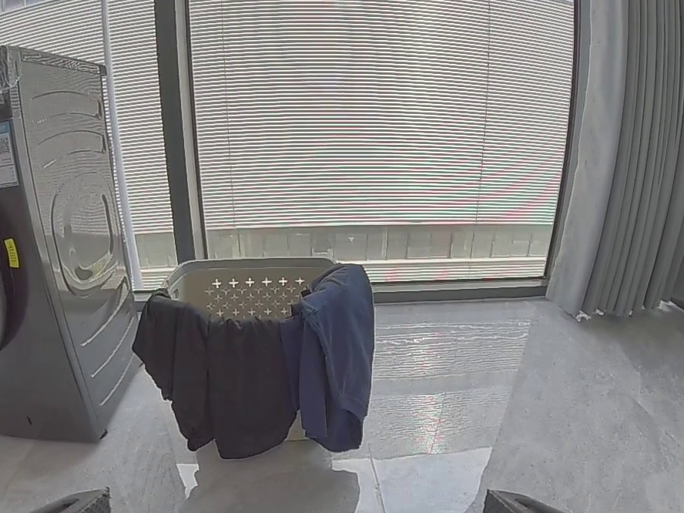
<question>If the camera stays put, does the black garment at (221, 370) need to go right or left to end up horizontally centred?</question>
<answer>right</answer>
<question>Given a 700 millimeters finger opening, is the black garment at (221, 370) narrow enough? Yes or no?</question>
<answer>yes</answer>
